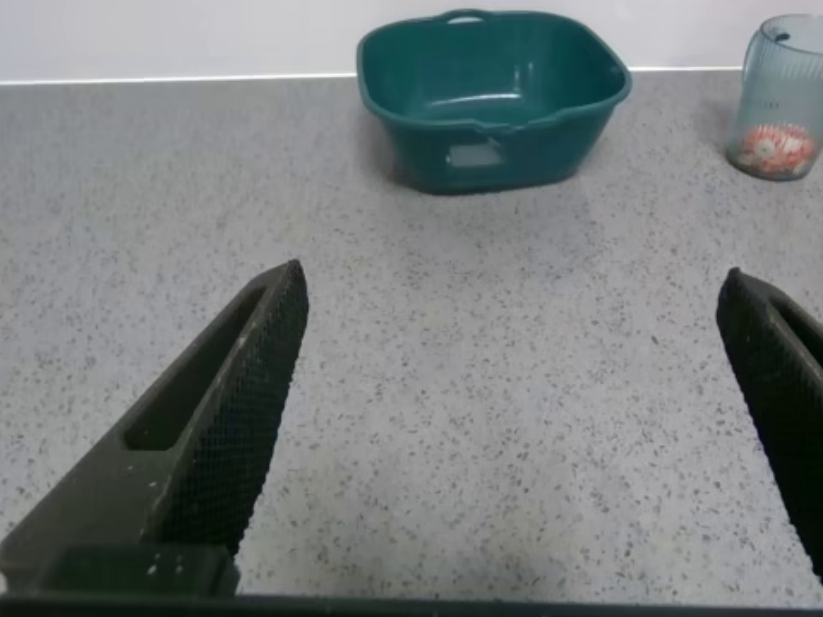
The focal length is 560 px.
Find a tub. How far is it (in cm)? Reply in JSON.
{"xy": [491, 95], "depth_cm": 55.7}
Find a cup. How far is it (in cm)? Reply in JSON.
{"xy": [799, 95], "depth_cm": 40.8}
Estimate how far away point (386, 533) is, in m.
0.263
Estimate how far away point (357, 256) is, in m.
0.404
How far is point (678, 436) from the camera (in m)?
0.298
